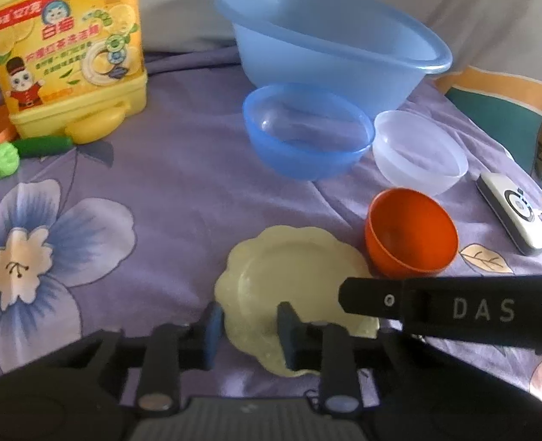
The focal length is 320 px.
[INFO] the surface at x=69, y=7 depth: 17.6 cm
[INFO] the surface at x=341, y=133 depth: 29.2 cm
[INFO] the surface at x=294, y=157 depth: 21.5 cm
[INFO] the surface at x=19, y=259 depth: 17.0 cm
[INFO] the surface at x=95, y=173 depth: 23.2 cm
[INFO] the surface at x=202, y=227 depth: 20.8 cm
